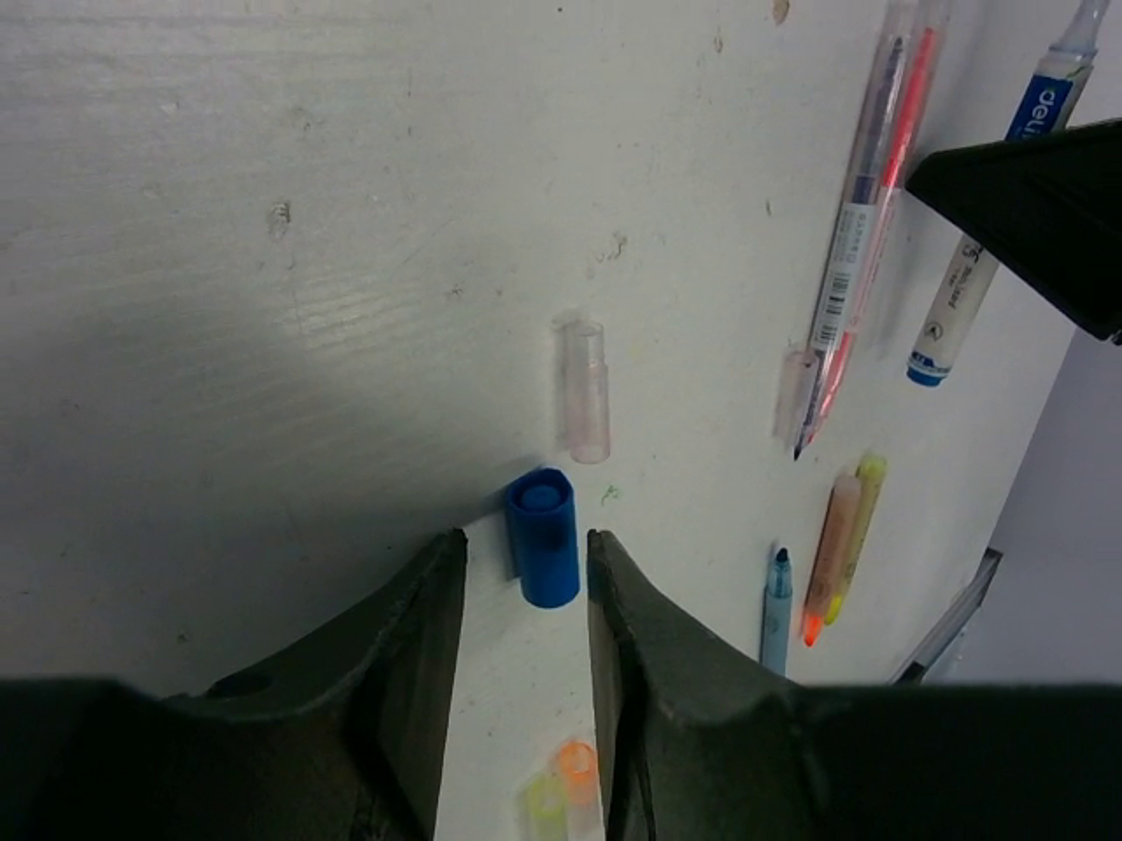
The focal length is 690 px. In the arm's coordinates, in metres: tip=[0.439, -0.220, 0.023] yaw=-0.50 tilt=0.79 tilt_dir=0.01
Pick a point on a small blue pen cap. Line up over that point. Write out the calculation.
Small blue pen cap: at (546, 538)
Spot straight below the gripper: (522, 530)
Offset right in the image ≈ 0.004 m
Offset up in the image ≈ -0.003 m
Image right, in the arm's axes = (cos(yaw), sin(yaw)) = (cos(-0.50), sin(-0.50)) = (0.878, -0.479)
Image up, in the arm's axes = (-sin(yaw), cos(yaw)) = (0.479, 0.878)
Move = offset right × image right + offset up × image up = 0.004 × (0.878, -0.479) + (-0.003) × (0.479, 0.878) = (0.002, -0.005) m
New position = tip + move = (0.439, -0.220) + (0.002, -0.005) = (0.441, -0.225) m
Length of the move = √(0.002² + (-0.005)²) = 0.005 m
Lined up before the move (within 0.02 m)? 0.005 < 0.02, so yes
